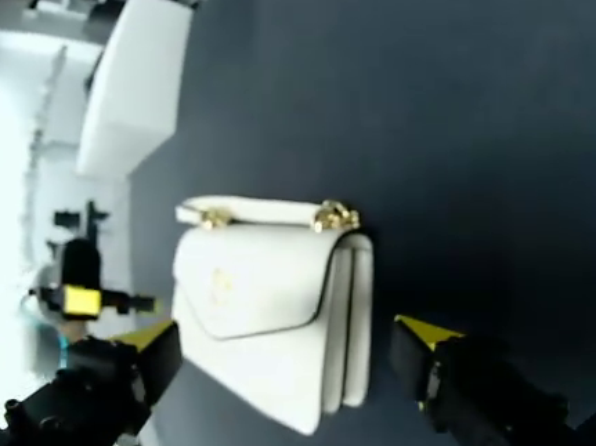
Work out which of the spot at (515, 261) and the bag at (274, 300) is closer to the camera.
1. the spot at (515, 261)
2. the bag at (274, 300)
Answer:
1. the spot at (515, 261)
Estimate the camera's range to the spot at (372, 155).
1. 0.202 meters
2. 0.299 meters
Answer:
1. 0.202 meters
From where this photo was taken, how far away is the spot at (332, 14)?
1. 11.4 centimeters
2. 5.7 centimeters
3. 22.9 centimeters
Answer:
3. 22.9 centimeters
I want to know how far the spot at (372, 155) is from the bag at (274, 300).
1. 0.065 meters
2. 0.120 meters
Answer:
2. 0.120 meters
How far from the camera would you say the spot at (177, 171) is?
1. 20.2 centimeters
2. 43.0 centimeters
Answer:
2. 43.0 centimeters
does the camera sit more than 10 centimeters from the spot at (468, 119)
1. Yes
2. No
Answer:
1. Yes
